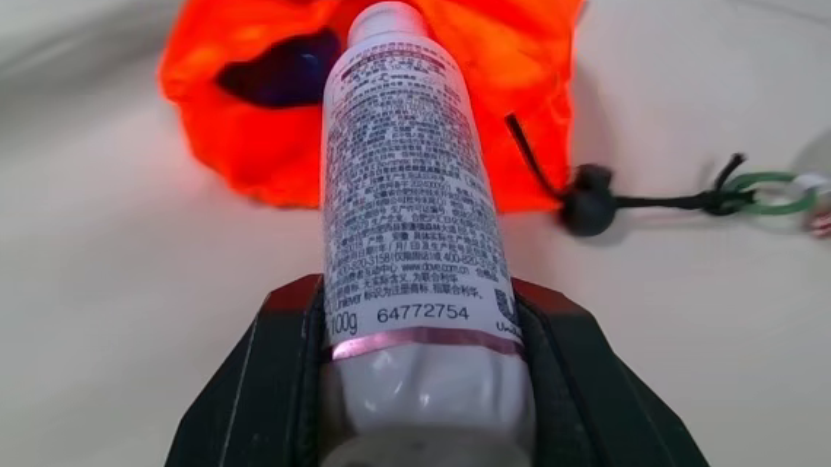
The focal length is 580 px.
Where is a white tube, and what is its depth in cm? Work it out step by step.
Position in the image: (401, 156)
Endpoints: (323, 260), (504, 261)
Size in pixels = √((504 − 323)² + (261 − 260)²) = 181 px
Physical size ≈ 2.7 cm
Distance = focal length × physical size / size in pixels = 580 × 2.7 / 181 = 8.7 cm
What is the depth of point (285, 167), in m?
0.173
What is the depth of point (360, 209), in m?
0.088
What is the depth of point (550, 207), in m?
0.166
